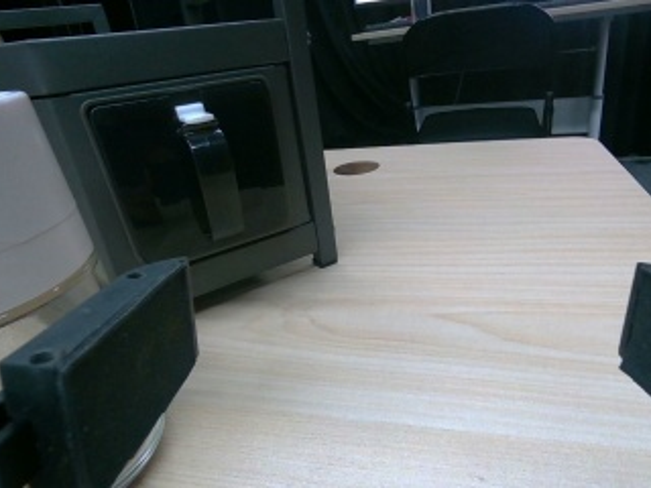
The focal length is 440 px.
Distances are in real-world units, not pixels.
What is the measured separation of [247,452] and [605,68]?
2148 mm

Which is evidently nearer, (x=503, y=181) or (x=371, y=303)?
(x=371, y=303)

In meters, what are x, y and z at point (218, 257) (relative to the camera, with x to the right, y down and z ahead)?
(-0.073, 0.009, 0.317)

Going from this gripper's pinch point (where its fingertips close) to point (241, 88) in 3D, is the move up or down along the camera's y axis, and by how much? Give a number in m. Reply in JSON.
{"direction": "up", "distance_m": 0.105}

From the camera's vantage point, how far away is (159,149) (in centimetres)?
26.4

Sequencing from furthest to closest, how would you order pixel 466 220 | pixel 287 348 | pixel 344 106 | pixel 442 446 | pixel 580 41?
1. pixel 344 106
2. pixel 580 41
3. pixel 466 220
4. pixel 287 348
5. pixel 442 446

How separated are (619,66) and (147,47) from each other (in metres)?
2.117

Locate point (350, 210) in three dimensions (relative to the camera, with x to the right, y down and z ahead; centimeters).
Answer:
(2.9, -3.7, 48.9)

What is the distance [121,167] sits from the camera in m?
0.256

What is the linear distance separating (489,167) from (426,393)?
0.403 m

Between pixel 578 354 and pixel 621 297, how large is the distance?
7.0cm

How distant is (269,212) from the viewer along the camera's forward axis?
33.1 cm

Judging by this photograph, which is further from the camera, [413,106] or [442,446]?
[413,106]

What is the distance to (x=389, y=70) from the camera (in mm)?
2185

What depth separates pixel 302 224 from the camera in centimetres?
35.3

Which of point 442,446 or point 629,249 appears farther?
point 629,249

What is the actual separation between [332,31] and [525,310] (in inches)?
84.48

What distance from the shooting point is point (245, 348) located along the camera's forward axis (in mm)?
294

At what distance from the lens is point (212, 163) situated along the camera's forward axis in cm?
26.8

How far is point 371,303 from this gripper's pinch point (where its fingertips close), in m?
0.213

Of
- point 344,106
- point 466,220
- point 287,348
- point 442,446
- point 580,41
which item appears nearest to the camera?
point 442,446

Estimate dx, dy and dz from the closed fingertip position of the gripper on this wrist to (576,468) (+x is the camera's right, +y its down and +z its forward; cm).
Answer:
(8.7, 8.9, 6.6)

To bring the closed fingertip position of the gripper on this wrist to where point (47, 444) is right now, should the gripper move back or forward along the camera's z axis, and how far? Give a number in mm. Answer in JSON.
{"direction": "back", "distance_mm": 50}

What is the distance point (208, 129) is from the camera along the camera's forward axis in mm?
268

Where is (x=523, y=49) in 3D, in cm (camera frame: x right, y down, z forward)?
(54.3, -53.2, 116.3)

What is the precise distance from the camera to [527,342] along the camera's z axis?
0.836ft

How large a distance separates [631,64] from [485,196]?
1.813 metres
